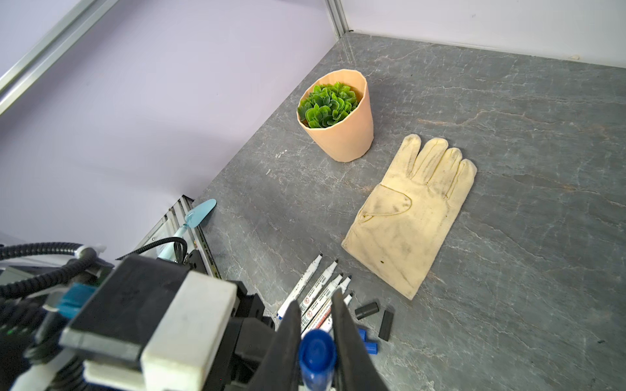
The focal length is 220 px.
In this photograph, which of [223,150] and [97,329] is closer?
[97,329]

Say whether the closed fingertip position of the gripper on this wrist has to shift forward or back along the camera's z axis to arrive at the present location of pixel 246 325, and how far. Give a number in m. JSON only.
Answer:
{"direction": "forward", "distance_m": 0.047}

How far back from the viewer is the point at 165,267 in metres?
0.088

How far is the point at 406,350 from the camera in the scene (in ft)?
0.954

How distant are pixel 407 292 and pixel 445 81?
0.398 metres

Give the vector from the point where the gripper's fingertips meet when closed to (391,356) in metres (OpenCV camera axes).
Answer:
(0.101, 0.161, 0.200)

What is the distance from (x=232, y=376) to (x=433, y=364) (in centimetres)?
26.4

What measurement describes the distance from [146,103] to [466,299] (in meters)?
0.729

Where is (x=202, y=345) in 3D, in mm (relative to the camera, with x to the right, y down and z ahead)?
(-40, 51, 76)

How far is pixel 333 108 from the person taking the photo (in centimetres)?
40.1

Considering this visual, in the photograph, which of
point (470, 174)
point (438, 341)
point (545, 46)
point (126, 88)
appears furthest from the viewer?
point (126, 88)

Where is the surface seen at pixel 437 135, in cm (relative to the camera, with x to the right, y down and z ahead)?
(22.3, -9.1, 40.7)

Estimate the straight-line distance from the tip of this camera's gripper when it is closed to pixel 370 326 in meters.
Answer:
0.277

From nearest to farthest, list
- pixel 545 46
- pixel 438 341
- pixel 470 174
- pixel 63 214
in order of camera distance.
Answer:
pixel 438 341
pixel 470 174
pixel 545 46
pixel 63 214

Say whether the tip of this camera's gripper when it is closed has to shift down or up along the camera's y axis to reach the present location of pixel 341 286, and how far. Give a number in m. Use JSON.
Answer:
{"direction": "down", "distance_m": 0.097}

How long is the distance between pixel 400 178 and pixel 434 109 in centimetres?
15.9

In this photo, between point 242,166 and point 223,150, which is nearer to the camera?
point 242,166

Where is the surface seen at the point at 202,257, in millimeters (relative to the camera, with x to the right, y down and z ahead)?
(-278, 159, 535)

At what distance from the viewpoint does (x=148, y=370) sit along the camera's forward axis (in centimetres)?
7.3

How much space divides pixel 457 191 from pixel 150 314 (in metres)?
0.385

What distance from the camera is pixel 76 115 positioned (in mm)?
471

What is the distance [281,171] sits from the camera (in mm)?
546

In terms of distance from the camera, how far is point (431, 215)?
0.345m

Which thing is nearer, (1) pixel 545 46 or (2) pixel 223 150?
(1) pixel 545 46

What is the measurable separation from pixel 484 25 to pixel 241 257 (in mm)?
670

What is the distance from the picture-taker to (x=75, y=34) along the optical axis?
39.7 cm

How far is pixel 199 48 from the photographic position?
1.754 feet
